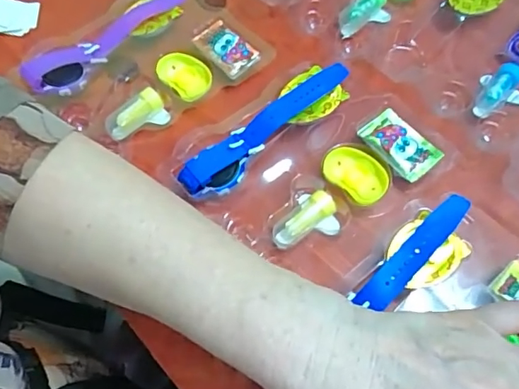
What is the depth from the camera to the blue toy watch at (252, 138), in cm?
36.1
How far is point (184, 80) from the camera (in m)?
0.384
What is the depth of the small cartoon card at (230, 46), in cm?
39.8
